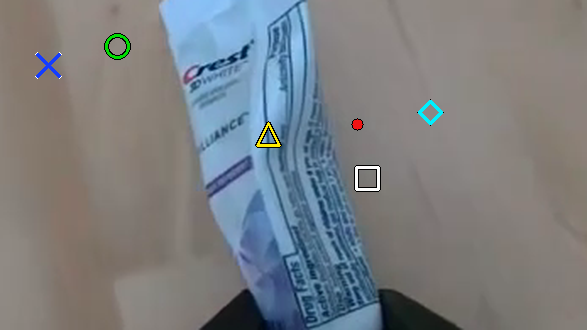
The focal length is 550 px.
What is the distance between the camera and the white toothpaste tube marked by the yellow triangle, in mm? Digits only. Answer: 91
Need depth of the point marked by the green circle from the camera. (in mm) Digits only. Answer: 123
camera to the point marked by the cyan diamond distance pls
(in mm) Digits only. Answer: 116
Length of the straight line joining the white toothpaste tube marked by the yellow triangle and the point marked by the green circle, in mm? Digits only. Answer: 52
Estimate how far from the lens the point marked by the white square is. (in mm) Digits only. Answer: 113
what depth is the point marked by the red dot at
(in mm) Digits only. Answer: 116
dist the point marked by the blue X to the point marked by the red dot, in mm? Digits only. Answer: 70
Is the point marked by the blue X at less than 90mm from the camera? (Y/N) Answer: N
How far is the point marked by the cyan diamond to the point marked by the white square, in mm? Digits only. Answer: 19
